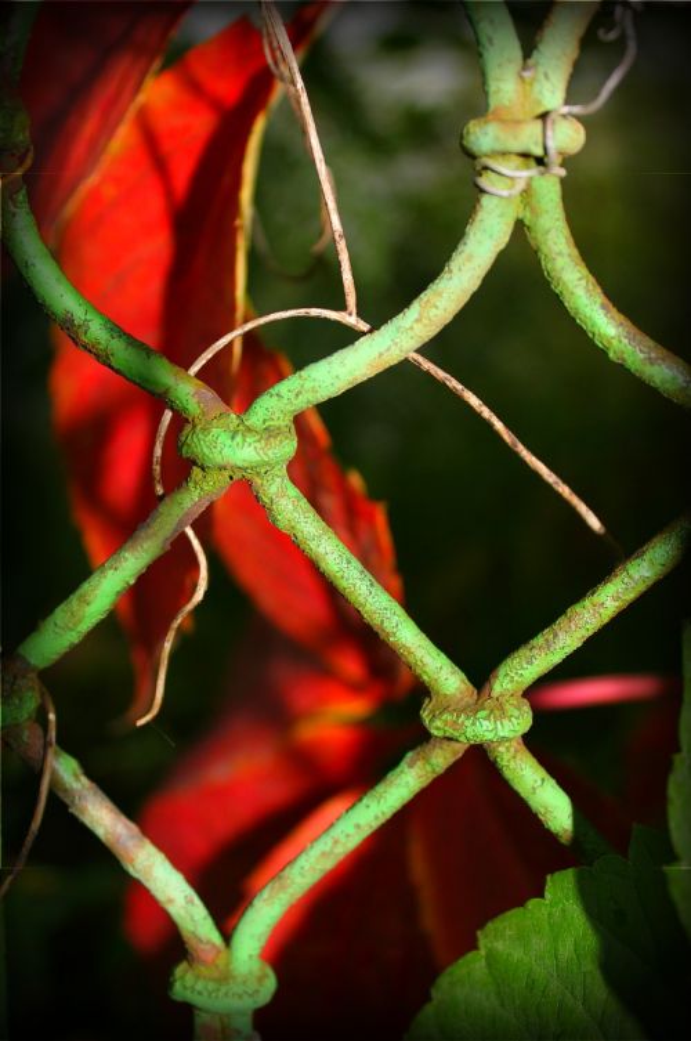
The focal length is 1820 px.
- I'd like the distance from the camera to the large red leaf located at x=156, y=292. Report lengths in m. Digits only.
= 0.24
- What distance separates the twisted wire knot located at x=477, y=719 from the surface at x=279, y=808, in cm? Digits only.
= 9
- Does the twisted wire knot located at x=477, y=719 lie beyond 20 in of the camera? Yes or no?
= no
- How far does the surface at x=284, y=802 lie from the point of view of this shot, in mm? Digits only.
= 282
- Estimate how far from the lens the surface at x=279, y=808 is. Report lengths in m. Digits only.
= 0.28
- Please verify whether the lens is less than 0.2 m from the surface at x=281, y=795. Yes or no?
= no
